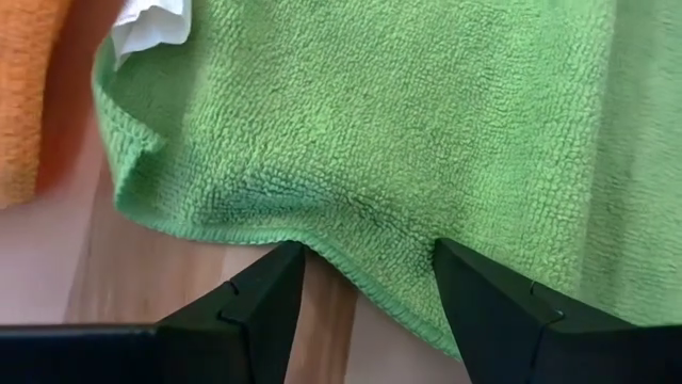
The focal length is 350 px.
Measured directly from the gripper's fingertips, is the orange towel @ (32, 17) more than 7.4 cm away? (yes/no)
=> Yes
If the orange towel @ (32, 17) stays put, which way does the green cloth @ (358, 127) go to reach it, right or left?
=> left
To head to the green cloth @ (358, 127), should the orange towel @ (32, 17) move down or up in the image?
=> down
